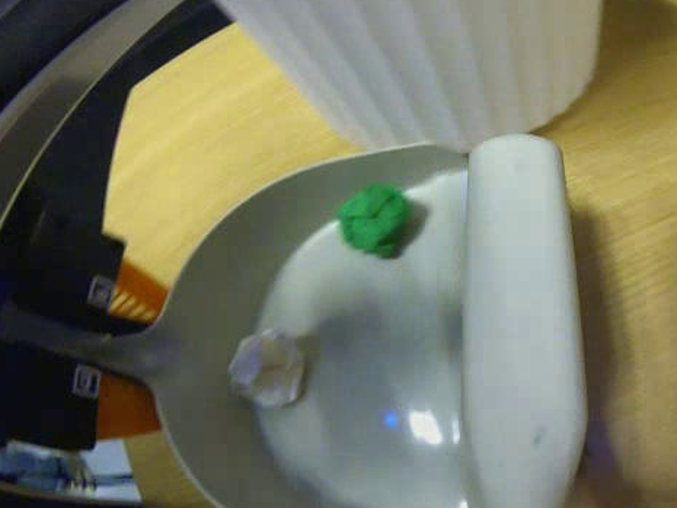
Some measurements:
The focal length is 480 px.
depth to point (596, 447) (inches) = 6.8
est. distance point (294, 427) to the broom at (526, 341) (inches) = 6.8
depth to the broom at (526, 341) (inches) = 4.4
point (414, 499) / point (374, 451) distance (inches) = 1.4
point (143, 188) z-depth (inches) = 18.2
